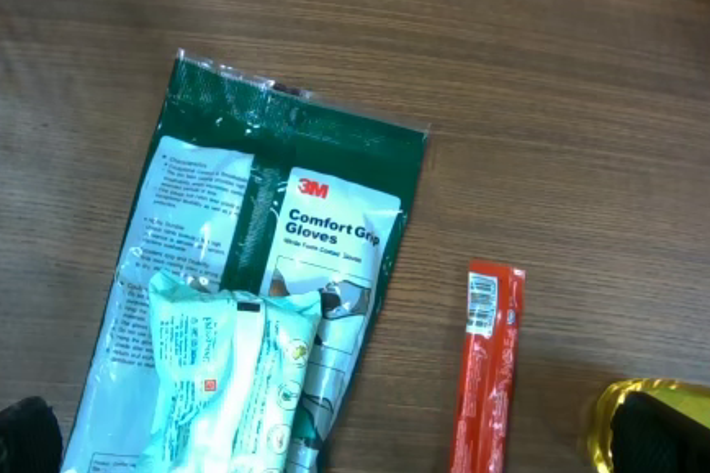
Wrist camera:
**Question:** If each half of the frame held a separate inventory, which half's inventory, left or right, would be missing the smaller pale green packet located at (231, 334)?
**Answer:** Right

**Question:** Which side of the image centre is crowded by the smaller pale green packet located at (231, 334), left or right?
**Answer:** Left

